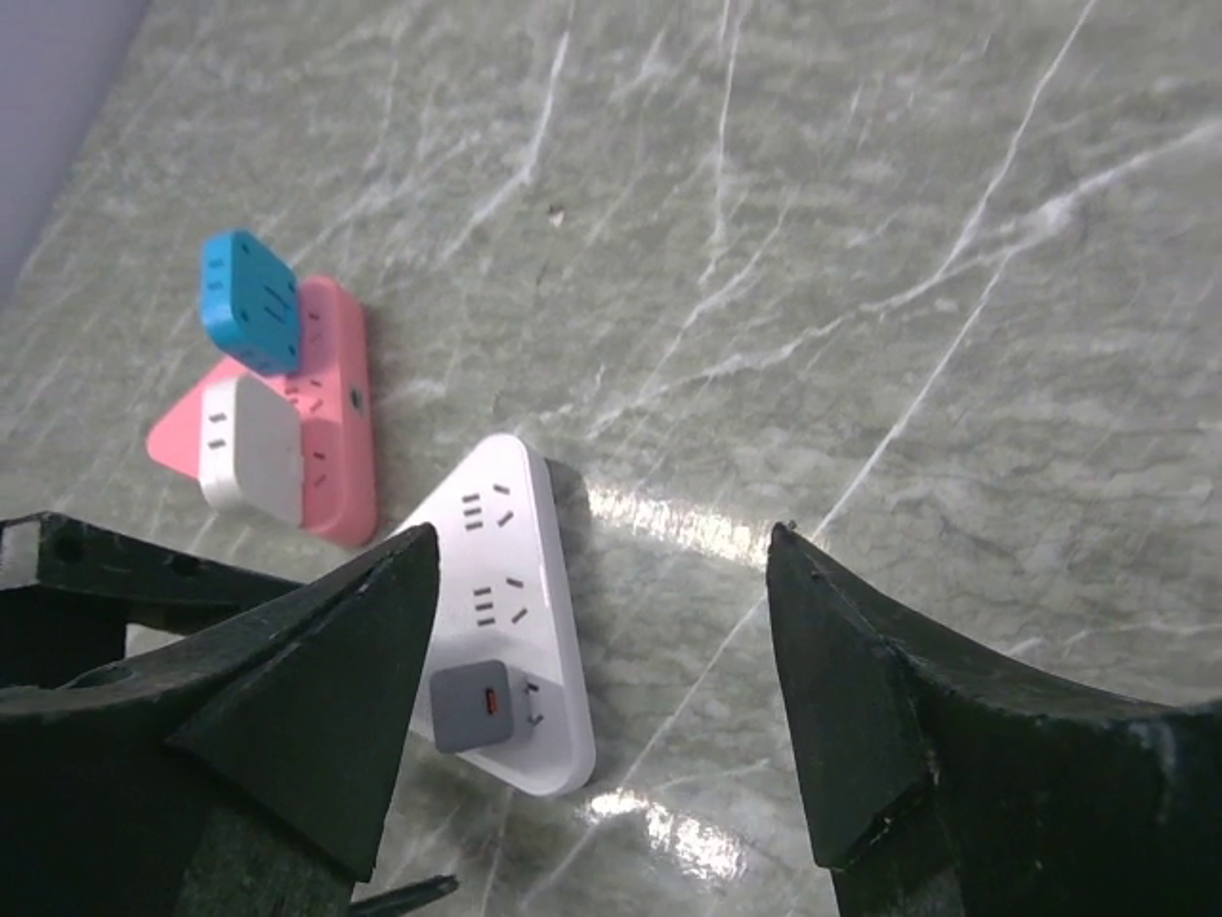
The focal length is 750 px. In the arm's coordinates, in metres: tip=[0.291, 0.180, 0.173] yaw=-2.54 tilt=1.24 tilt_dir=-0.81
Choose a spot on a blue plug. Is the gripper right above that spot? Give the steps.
Blue plug: pixel (249, 287)
Going straight down, the gripper lands at: (789, 627)
Error right in the image ≈ -0.231 m
Error up in the image ≈ 0.161 m
Image right, in the arm's axes = (cos(yaw), sin(yaw)) = (cos(-2.54), sin(-2.54)) = (-0.824, -0.566)
Image up, in the arm's axes = (-sin(yaw), cos(yaw)) = (0.566, -0.824)
Move = error right × image right + error up × image up = -0.231 × (-0.824, -0.566) + 0.161 × (0.566, -0.824) = (0.281, -0.002) m
Target = tip + move = (0.291, 0.180) + (0.281, -0.002) = (0.572, 0.178) m
Length of the move = √(0.281² + (-0.002)²) = 0.281 m
Lined up (within 0.02 m)? 0.281 ≥ 0.02, so no
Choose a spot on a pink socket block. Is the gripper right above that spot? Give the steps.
Pink socket block: pixel (329, 392)
Going straight down, the gripper lands at: (789, 627)
Error right in the image ≈ -0.221 m
Error up in the image ≈ 0.122 m
Image right, in the arm's axes = (cos(yaw), sin(yaw)) = (cos(-2.54), sin(-2.54)) = (-0.824, -0.566)
Image up, in the arm's axes = (-sin(yaw), cos(yaw)) = (0.566, -0.824)
Move = error right × image right + error up × image up = -0.221 × (-0.824, -0.566) + 0.122 × (0.566, -0.824) = (0.251, 0.025) m
Target = tip + move = (0.291, 0.180) + (0.251, 0.025) = (0.542, 0.205) m
Length of the move = √(0.251² + 0.025²) = 0.252 m
Lined up (within 0.02 m)? 0.252 ≥ 0.02, so no
